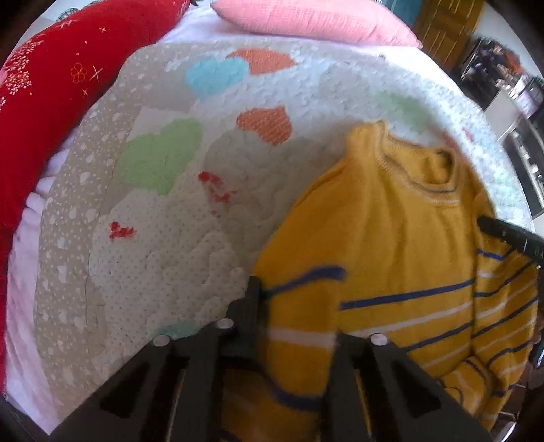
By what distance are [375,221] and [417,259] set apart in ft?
0.151

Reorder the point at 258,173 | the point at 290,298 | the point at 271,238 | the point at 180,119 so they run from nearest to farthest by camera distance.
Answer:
the point at 290,298, the point at 271,238, the point at 258,173, the point at 180,119

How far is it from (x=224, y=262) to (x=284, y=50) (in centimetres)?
31.1

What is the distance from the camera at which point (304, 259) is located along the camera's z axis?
99mm

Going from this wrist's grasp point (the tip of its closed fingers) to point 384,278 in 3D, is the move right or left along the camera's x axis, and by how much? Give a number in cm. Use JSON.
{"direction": "right", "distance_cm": 7.6}

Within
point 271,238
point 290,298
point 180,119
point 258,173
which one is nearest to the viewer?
point 290,298

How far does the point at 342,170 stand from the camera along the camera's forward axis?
129 millimetres

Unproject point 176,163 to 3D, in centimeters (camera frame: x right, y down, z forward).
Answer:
(-7.2, -5.0, 14.7)

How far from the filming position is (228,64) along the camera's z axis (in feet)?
0.673

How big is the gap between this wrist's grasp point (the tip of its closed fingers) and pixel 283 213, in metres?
0.045

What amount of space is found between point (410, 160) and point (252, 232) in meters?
0.163

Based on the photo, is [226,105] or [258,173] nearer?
[258,173]

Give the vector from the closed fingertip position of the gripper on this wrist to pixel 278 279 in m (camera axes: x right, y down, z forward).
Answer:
(0.005, -0.009, -0.028)

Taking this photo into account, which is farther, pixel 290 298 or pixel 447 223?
pixel 447 223

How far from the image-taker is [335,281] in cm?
8.6

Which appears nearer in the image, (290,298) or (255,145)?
(290,298)

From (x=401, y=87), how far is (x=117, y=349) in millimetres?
453

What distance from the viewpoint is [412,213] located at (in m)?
0.137

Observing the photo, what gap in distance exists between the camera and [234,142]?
155 mm

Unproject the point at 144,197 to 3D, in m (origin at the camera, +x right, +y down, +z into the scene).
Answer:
(-0.092, -0.023, 0.134)

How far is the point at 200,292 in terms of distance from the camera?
0.114 metres

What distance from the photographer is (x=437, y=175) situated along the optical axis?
0.506ft

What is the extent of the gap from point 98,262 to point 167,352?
100 millimetres

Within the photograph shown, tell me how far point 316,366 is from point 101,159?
22.7 cm

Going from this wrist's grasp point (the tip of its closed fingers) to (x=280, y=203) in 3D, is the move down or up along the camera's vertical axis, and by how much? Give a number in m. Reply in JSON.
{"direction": "up", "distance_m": 0.050}

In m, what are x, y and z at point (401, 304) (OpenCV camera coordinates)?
(0.089, 0.051, 0.112)

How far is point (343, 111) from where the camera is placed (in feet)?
0.584
